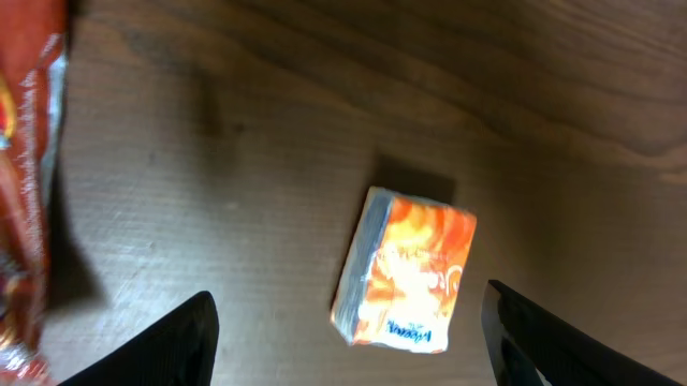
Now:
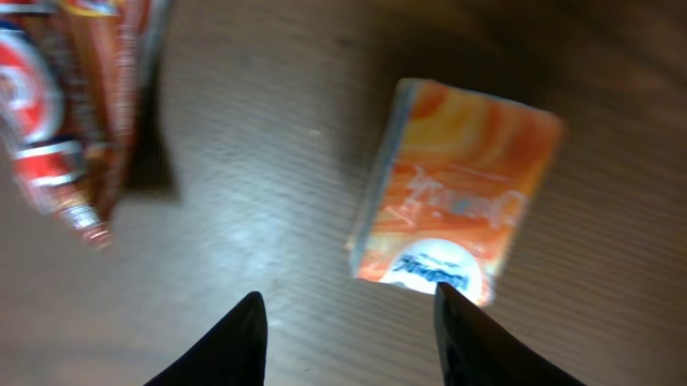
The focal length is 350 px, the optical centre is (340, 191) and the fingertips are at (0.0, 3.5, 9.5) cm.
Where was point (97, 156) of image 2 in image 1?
[15, 288]
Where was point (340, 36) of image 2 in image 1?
[235, 124]
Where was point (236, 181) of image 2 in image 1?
[164, 269]
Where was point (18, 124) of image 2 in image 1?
out of view
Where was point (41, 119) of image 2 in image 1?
out of view
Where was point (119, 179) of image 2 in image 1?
[42, 305]
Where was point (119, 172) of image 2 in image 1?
[40, 298]
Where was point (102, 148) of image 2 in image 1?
[19, 279]
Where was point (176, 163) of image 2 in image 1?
[96, 269]
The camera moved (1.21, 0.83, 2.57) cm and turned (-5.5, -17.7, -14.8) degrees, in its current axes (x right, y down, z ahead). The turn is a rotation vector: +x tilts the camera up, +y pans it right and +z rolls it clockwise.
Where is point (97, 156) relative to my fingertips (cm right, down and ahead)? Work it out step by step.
Same point in image 1: (15, 288)
Lens distortion: small
With the camera's turn undone = (15, 288) rotated by (5.5, 17.7, 14.8) degrees = (170, 182)
Disparity in x = 170 - 97 = 73 px
Pixels from centre = 170 - 340 = -170 px
Depth = (focal length * move right - pixels from centre * move ahead) / disparity = (350 * 1.21 - (-170) * 2.57) / 73 = (423.5 - (-436.9)) / 73 = 860.4 / 73 = 11.8 cm
Right of the camera = (x - centre x) * depth / focal length = (97 - 340) * 11.8 / 350 = -8.2 cm
Down from the camera = (y - centre y) * depth / focal length = (156 - 191) * 11.8 / 350 = -1.2 cm
Offset = (right, down, depth) - fingertips = (-8.2, -1.2, 11.8) - (0.0, 3.5, 9.5) = (-8.2, -4.7, 2.3) cm
Between the fingers? no
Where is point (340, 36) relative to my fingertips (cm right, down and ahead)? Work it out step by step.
Same point in image 1: (235, 124)
Lens distortion: small
With the camera's turn undone = (235, 124) rotated by (5.5, 17.7, 14.8) degrees = (368, 81)
Disparity in y = 81 - 36 = 45 px
Pixels from centre = 81 - 191 = -110 px
Depth = (focal length * move down - pixels from centre * move ahead) / disparity = (350 * 0.83 - (-110) * 2.57) / 45 = (290.5 - (-282.7)) / 45 = 573.2 / 45 = 12.7 cm
Right of the camera = (x - centre x) * depth / focal length = (340 - 340) * 12.7 / 350 = 0.0 cm
Down from the camera = (y - centre y) * depth / focal length = (36 - 191) * 12.7 / 350 = -5.6 cm
Offset = (right, down, depth) - fingertips = (0.0, -5.6, 12.7) - (0.0, 3.5, 9.5) = (0.0, -9.1, 3.2) cm
Between the fingers? no
